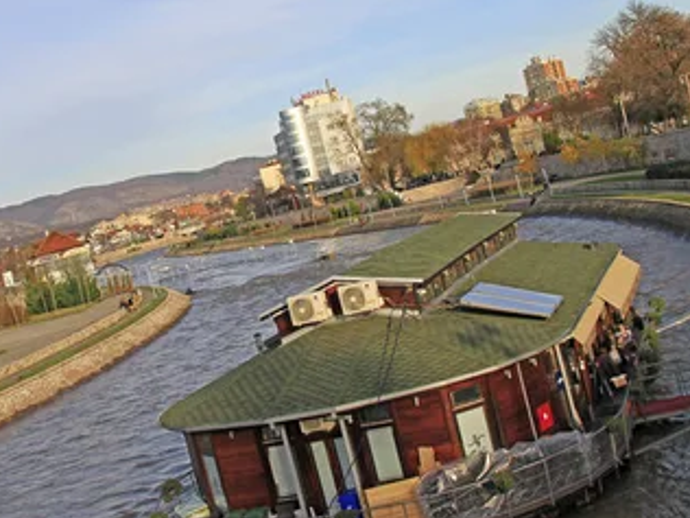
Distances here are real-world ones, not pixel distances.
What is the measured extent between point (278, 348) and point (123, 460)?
43.1 feet

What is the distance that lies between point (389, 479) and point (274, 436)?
89.7 inches

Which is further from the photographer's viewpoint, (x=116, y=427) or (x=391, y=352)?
(x=116, y=427)

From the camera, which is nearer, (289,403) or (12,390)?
(289,403)

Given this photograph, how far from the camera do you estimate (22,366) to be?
54.5 meters

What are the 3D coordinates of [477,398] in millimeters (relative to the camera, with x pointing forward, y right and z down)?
(20446, 2456, 2625)

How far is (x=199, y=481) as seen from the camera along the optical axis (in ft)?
71.4

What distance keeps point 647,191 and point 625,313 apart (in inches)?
1918

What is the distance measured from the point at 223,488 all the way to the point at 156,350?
132 feet

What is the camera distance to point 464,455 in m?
19.9

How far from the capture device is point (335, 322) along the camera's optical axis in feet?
77.4

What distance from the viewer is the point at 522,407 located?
69.7 feet

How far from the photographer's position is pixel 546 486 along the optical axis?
65.1ft

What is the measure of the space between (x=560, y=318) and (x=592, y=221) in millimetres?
58494

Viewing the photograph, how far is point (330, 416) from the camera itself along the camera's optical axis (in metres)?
19.7

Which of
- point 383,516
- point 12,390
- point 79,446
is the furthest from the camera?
point 12,390

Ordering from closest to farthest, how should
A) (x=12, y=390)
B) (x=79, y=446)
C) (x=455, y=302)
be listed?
(x=455, y=302)
(x=79, y=446)
(x=12, y=390)

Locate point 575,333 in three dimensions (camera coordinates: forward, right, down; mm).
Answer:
(24134, 5025, 1628)

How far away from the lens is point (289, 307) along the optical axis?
2384 centimetres

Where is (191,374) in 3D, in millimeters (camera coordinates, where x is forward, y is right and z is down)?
(47396, -6905, 5204)

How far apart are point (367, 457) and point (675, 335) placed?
18.5 meters

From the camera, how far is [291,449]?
19.9 meters

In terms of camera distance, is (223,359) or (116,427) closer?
(116,427)
